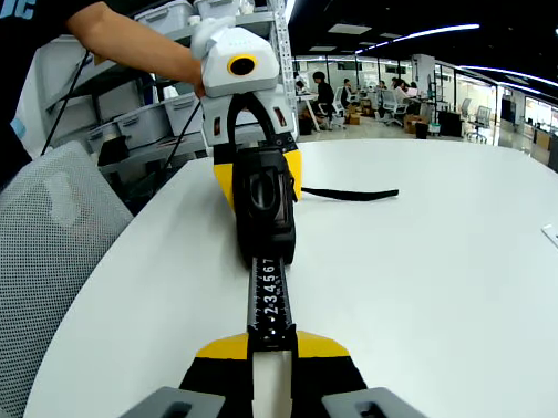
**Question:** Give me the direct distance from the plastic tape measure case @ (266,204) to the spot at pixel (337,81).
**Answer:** About 634.5 centimetres.

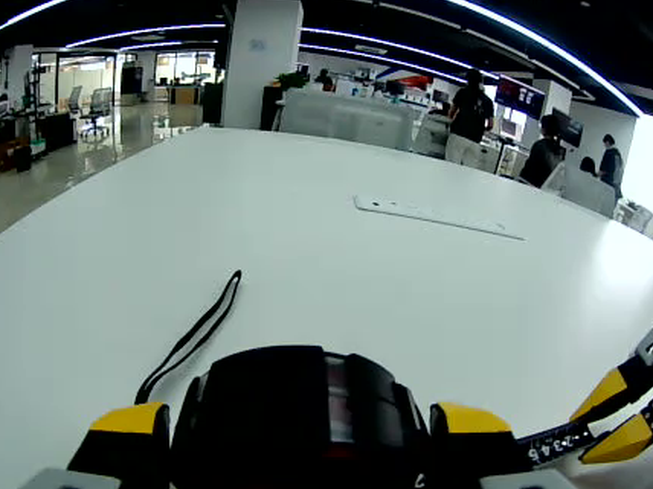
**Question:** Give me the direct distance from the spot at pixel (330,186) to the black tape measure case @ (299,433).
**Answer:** About 46.7 centimetres.

